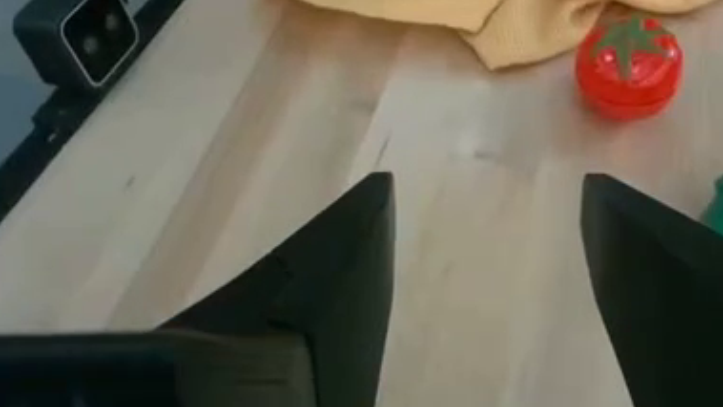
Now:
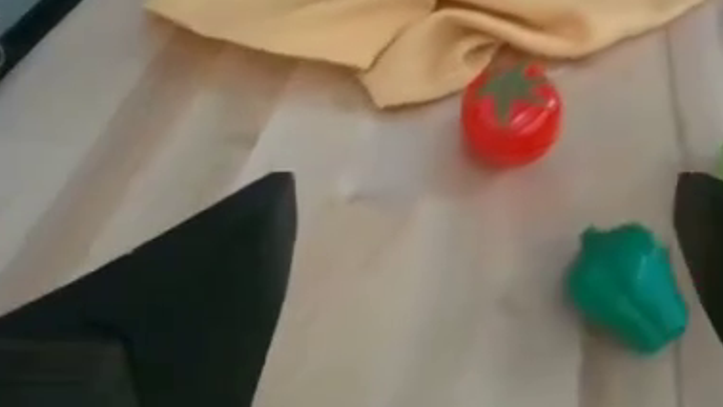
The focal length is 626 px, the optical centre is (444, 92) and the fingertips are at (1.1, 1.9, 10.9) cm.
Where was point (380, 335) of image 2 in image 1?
[517, 285]
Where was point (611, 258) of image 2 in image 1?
out of view
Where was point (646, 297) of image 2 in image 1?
out of view
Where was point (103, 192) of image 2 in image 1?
[240, 157]
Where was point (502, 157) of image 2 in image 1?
[624, 110]
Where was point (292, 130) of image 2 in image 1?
[409, 94]
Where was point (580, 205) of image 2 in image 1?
[708, 154]
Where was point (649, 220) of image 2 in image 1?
out of view
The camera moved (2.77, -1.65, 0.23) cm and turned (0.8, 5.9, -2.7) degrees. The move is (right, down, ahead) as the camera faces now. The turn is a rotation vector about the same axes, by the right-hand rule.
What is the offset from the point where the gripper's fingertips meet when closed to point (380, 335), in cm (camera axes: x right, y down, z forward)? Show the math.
Match in image 1: (517, 285)
Lens distortion: small
Without the rotation = (517, 285) rotated by (-0.8, -5.9, 2.7) degrees = (443, 295)
Parallax in x = 443 − 380 = 63 px
Pixels from centre = 443 − 444 = -1 px
Depth = (focal length × move right − pixels from centre × move ahead) ÷ parallax = (626 × 2.77 − (-1) × 0.23) ÷ 63 = (1734.02 − (-0.23)) ÷ 63 = 1734.25 ÷ 63 = 27.5 cm
Right of the camera = (x − centre x) × depth ÷ focal length = (380 − 444) × 27.5 ÷ 626 = -2.8 cm
Down from the camera = (y − centre y) × depth ÷ focal length = (335 − 92) × 27.5 ÷ 626 = 10.7 cm
Offset = (right, down, depth) − fingertips = (-2.8, 10.7, 27.5) − (1.1, 1.9, 10.9) = (-3.9, 8.8, 16.6) cm
If I closed now, would that point be between the fingertips? no
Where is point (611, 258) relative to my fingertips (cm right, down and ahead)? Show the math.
Match in image 1: out of view, so can't triangulate
Estimated depth ≈ 26.9 cm
Right of the camera = (x − centre x) × depth ÷ focal length = (611 − 444) × 26.9 ÷ 626 = 7.2 cm
Down from the camera = (y − centre y) × depth ÷ focal length = (258 − 92) × 26.9 ÷ 626 = 7.1 cm
Offset = (right, down, depth) − fingertips = (7.2, 7.1, 26.9) − (1.1, 1.9, 10.9) = (6.1, 5.2, 16.0) cm
If I closed now, would that point be between the fingertips? no
